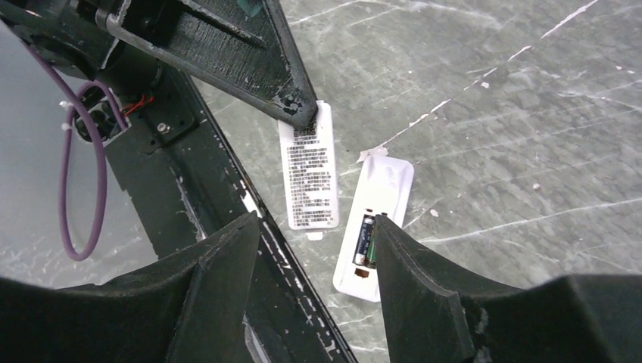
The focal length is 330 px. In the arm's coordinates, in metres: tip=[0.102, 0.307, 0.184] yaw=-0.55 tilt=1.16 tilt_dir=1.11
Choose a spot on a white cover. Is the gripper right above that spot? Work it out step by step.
White cover: at (312, 181)
Spot straight below the gripper: (314, 221)
Gap right in the image ~ 0.001 m
Gap up in the image ~ 0.016 m
Image right, in the arm's axes = (cos(yaw), sin(yaw)) = (cos(-0.55), sin(-0.55)) = (0.853, -0.523)
Image up, in the arm's axes = (-sin(yaw), cos(yaw)) = (0.523, 0.853)
Move = gap right * image right + gap up * image up = 0.001 * (0.853, -0.523) + 0.016 * (0.523, 0.853) = (0.009, 0.013) m
Target = tip + move = (0.102, 0.307) + (0.009, 0.013) = (0.111, 0.320) m
Length of the move = sqrt(0.009**2 + 0.013**2) = 0.016 m
Lined up (within 0.02 m)? 0.016 < 0.02, so yes
